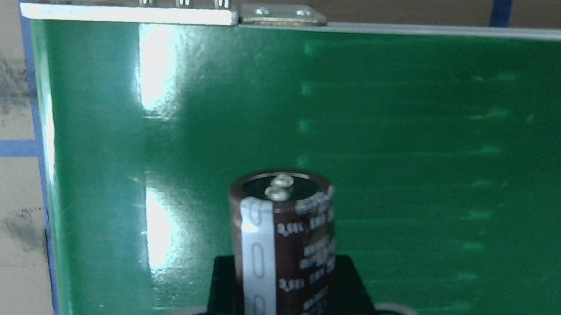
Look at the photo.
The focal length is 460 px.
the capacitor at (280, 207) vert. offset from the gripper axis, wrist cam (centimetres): up: 4
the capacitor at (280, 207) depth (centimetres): 13
